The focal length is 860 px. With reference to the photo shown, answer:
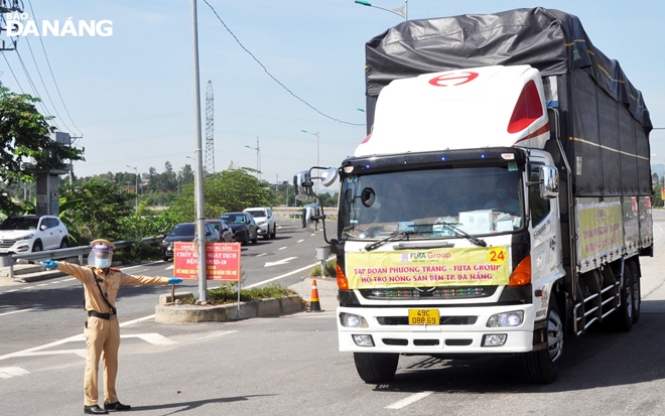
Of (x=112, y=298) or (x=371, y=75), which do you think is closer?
(x=112, y=298)

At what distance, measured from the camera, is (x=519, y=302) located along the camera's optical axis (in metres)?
8.41

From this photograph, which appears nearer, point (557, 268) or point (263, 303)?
point (557, 268)

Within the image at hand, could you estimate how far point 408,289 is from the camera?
8.64 metres

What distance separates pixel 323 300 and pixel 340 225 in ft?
39.0

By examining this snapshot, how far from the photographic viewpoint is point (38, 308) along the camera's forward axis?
63.0 feet

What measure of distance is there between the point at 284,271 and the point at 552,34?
61.1 feet

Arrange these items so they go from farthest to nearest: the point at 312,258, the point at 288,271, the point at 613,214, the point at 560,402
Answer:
1. the point at 312,258
2. the point at 288,271
3. the point at 613,214
4. the point at 560,402

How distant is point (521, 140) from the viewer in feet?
29.8

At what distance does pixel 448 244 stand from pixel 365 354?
65.7 inches

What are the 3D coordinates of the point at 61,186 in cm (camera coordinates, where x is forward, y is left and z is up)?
(3897, 1228, 96)

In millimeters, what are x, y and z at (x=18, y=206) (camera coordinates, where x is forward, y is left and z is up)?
(31984, 11692, 38)

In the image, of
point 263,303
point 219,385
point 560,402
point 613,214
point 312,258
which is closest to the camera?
point 560,402

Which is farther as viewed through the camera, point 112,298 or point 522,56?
point 522,56

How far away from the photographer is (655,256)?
36.8 meters

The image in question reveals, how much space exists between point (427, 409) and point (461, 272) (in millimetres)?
1368

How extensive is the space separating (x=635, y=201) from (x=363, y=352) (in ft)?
24.9

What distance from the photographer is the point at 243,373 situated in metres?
10.7

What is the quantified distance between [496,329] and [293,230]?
52595 mm

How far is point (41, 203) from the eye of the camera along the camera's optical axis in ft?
113

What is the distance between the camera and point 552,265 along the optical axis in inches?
368

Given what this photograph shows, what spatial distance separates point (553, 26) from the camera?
1031 cm

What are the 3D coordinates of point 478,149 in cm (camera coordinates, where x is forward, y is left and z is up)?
(884, -150, 60)
